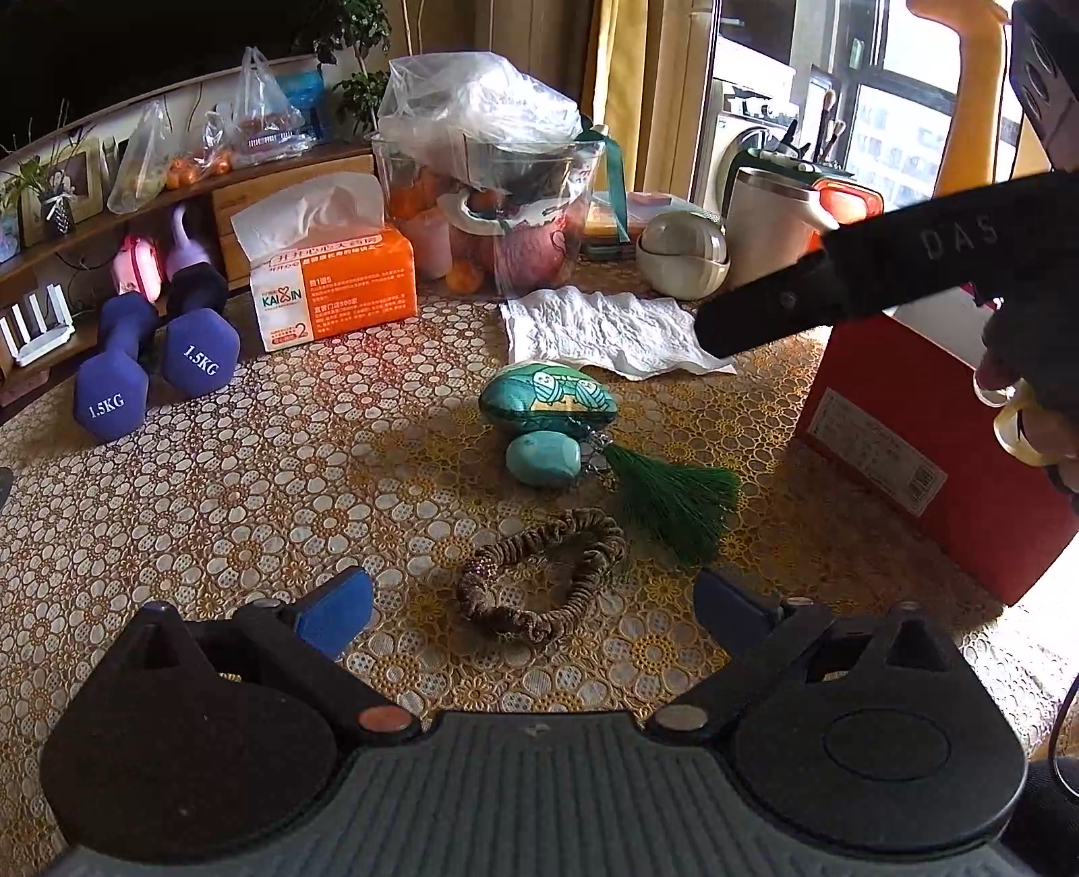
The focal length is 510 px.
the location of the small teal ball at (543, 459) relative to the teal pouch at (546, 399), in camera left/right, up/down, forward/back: 0 cm to the left, 3 cm down and 1 cm back
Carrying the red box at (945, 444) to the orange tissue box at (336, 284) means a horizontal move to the left in the frame.
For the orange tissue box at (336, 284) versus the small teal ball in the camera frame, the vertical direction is up.
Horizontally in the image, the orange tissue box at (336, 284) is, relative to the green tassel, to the left.
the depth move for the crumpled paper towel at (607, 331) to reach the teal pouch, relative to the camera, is closer
